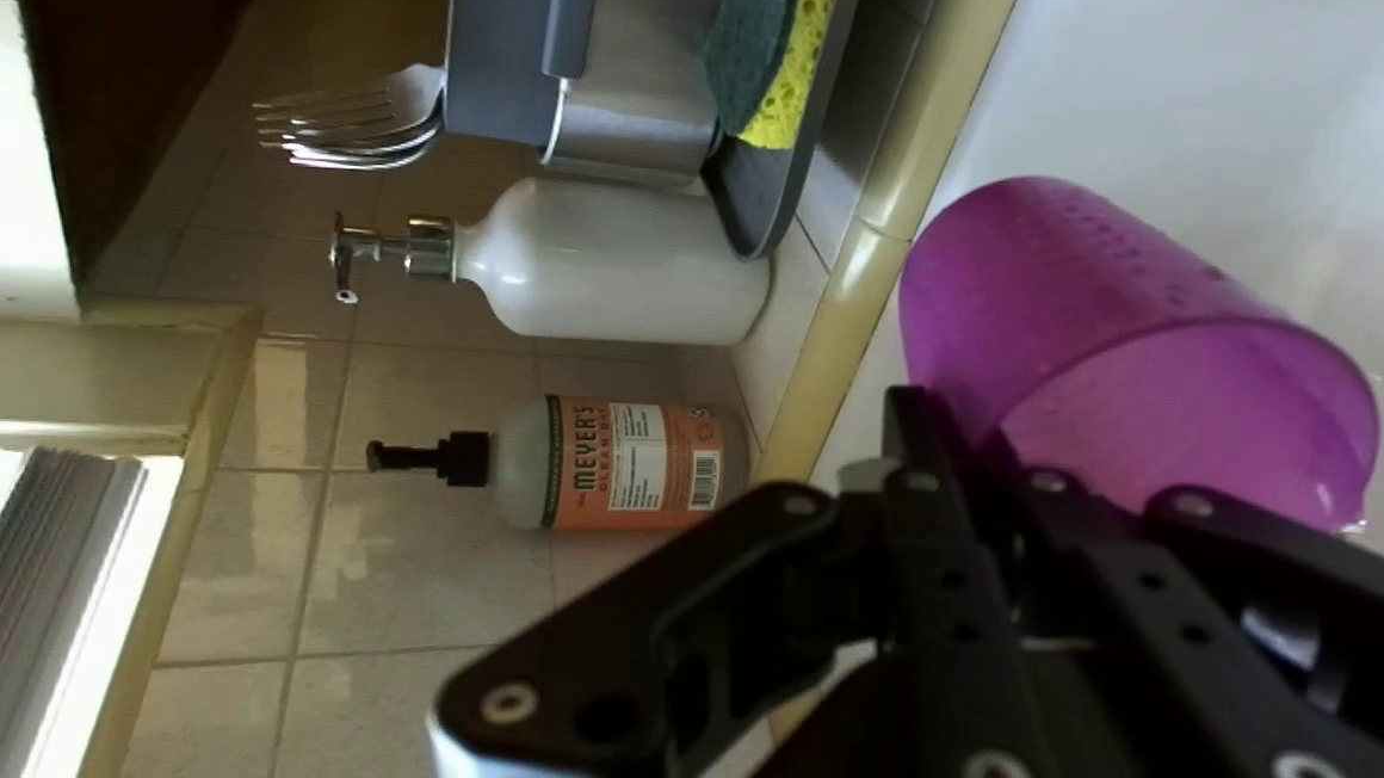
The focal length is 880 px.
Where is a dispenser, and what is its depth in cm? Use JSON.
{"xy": [632, 264], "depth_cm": 42.5}
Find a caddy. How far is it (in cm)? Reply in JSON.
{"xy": [506, 39], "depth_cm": 32.9}
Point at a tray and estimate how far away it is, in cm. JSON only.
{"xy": [764, 201], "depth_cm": 32.9}
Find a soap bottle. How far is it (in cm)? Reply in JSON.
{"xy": [643, 462], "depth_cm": 44.3}
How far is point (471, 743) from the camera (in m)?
0.079
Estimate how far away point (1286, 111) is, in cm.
34.0
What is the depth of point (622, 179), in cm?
39.4
